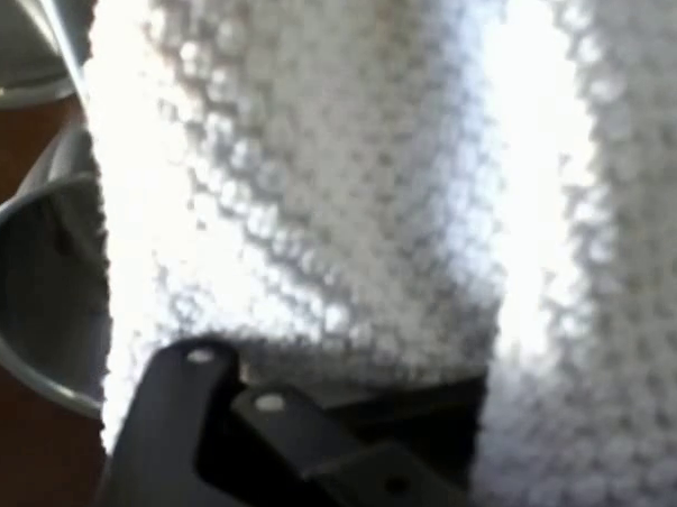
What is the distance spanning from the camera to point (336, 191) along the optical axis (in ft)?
0.400

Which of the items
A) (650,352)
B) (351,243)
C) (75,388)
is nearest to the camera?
(650,352)

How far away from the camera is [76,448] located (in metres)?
0.542

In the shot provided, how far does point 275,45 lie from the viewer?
116 mm

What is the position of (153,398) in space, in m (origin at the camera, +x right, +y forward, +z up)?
(-0.025, 0.114, -0.020)

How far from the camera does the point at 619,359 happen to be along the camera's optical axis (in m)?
0.102

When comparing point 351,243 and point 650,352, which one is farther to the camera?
point 351,243

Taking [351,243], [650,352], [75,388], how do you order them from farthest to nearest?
[75,388] → [351,243] → [650,352]

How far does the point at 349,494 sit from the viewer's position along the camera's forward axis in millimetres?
89

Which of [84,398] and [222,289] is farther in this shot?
[84,398]

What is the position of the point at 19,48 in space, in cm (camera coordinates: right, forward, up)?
(-12.9, 34.0, 8.3)

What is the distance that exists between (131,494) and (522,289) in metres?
0.054

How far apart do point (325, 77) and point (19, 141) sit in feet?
0.952

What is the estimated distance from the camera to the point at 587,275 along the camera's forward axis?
0.335 feet

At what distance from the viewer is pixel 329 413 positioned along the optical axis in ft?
0.379

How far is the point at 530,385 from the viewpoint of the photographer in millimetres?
105

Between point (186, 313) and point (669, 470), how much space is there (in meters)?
0.074

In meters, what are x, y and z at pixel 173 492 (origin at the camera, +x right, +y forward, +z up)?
(-0.019, 0.096, -0.028)

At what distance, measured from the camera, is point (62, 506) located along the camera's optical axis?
0.596 m

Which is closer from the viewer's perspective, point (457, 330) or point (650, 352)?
point (650, 352)

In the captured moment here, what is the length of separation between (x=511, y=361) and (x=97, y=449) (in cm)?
48.1

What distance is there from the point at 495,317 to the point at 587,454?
1.13 inches

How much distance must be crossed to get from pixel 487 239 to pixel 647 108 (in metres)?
0.029
